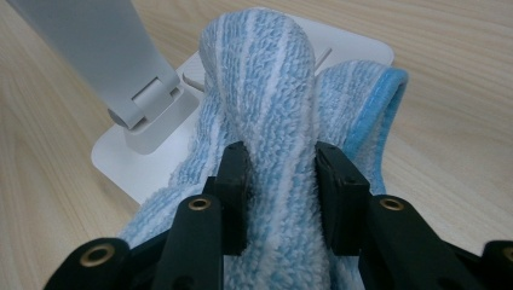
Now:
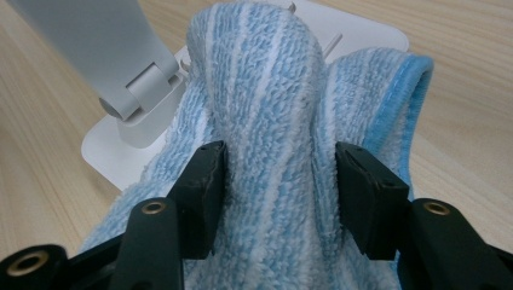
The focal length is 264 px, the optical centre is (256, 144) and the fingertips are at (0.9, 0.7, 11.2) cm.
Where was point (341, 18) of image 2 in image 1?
[331, 33]
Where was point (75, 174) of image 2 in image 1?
[85, 179]
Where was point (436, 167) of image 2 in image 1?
[417, 170]
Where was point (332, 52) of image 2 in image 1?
[322, 64]
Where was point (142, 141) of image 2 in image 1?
[146, 148]
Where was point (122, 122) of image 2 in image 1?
[128, 131]
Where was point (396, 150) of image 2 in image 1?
[371, 154]
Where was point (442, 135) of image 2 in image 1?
[424, 141]
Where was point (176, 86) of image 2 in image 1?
[177, 97]
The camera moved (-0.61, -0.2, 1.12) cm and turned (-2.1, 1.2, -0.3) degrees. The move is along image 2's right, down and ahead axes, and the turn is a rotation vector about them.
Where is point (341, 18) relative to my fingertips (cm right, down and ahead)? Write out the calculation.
In image 1: (331, 33)
Lens distortion: small
Without the rotation = (331, 33) rotated by (2.1, -1.2, 0.3) degrees = (327, 23)
Parallax in x = 327 − 341 = -14 px
Pixels from centre = 327 − 256 = 71 px
Depth = (focal length × move right − pixels from centre × move ahead) ÷ parallax = (264 × (-0.61) − 71 × 1.12) ÷ (-14) = (-161.04 − 79.52) ÷ (-14) = -240.56 ÷ (-14) = 17.2 cm
Right of the camera = (x − centre x) × depth ÷ focal length = (341 − 256) × 17.2 ÷ 264 = 5.5 cm
Down from the camera = (y − centre y) × depth ÷ focal length = (18 − 144) × 17.2 ÷ 264 = -8.2 cm
From the fingertips = (right, down, depth) − fingertips = (5.5, -8.2, 17.2) − (0.9, 0.7, 11.2) = (4.6, -8.9, 6.0) cm
If I closed now, would that point be between the fingertips? no
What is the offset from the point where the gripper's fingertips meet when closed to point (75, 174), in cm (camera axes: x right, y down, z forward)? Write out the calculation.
In image 1: (85, 179)
Lens distortion: small
Without the rotation = (85, 179) rotated by (2.1, -1.2, 0.3) degrees = (78, 169)
Parallax in y = 169 − 174 = -5 px, too small to triangulate
Depth by eye ≈ 14.9 cm
Right of the camera = (x − centre x) × depth ÷ focal length = (75 − 256) × 14.9 ÷ 264 = -10.2 cm
Down from the camera = (y − centre y) × depth ÷ focal length = (174 − 144) × 14.9 ÷ 264 = 1.7 cm
From the fingertips = (right, down, depth) − fingertips = (-10.2, 1.7, 14.9) − (0.9, 0.7, 11.2) = (-11.1, 1.0, 3.7) cm
If I closed now, would that point be between the fingertips? no
